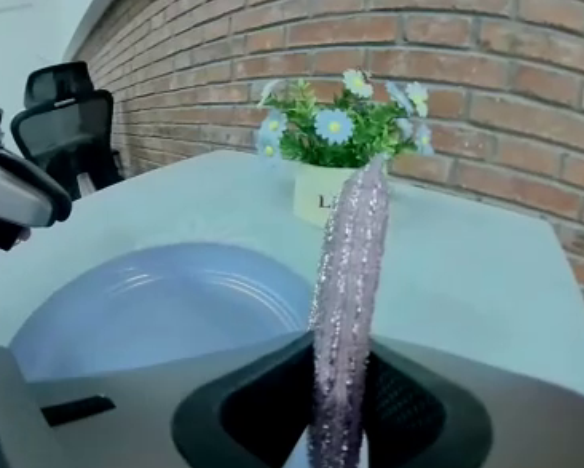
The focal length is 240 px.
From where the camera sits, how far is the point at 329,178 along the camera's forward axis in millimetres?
257

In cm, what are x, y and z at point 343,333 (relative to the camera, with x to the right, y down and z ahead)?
(1.7, 3.4, 7.9)

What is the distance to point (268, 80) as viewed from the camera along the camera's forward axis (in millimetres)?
494

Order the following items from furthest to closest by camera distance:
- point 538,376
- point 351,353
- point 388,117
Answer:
1. point 388,117
2. point 538,376
3. point 351,353

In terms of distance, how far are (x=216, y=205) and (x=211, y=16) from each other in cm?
55.6

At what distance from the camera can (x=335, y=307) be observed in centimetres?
8.2

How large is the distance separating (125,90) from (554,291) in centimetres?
157.0

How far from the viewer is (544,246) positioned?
0.706 feet

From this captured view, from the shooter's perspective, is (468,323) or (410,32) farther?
(410,32)

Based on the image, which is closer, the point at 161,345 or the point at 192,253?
the point at 161,345

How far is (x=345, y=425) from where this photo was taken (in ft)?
0.24

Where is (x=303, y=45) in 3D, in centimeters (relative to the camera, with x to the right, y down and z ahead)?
(1.1, -37.6, 40.6)

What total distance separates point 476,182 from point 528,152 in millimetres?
103

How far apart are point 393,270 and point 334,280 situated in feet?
0.53

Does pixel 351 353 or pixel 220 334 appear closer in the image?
pixel 351 353

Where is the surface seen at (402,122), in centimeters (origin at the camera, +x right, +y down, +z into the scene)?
(11.8, -12.3, 22.8)

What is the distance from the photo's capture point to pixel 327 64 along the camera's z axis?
1.305 ft

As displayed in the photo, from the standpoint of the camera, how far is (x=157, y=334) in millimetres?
178

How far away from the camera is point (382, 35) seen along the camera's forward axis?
0.31 meters

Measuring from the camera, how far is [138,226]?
1.081 feet

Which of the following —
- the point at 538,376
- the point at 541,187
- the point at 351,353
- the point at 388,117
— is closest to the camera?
the point at 351,353

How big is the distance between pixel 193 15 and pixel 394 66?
0.62 meters

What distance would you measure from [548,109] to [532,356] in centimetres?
35.8
